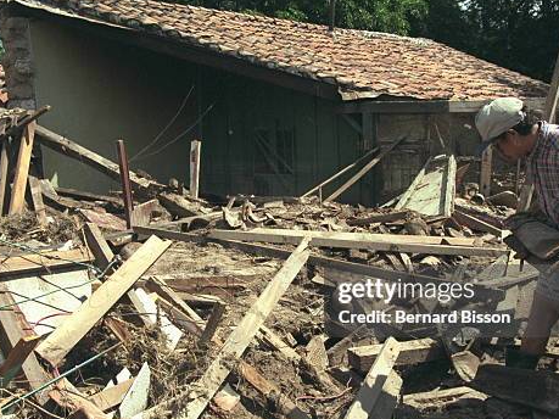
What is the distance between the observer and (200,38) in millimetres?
10898

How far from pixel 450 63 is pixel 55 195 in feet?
30.7

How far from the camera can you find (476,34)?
79.6 feet

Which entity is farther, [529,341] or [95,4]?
[95,4]

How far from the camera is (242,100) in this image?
43.4ft

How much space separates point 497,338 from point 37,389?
9.82 feet

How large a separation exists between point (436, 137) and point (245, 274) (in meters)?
5.30

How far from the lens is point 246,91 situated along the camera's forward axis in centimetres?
1317

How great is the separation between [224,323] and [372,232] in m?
2.55

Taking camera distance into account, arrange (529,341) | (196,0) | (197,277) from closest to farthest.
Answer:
(529,341), (197,277), (196,0)

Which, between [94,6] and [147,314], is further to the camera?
[94,6]

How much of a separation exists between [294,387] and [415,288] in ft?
5.21

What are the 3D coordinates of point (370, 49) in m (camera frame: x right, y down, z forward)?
(1.95, -3.43, 14.58)

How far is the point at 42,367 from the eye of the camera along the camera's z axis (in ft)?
11.3

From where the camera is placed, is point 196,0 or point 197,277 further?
point 196,0

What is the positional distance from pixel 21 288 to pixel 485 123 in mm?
2858

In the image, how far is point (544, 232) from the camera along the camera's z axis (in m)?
3.53

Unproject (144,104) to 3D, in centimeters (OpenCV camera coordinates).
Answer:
(-265, -206, 1316)

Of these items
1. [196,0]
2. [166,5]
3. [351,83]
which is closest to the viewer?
[351,83]

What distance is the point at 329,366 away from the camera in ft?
15.6

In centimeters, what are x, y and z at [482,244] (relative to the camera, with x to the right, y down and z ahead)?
(191, 33, 640)

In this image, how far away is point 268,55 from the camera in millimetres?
10986

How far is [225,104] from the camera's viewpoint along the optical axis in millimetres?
13554
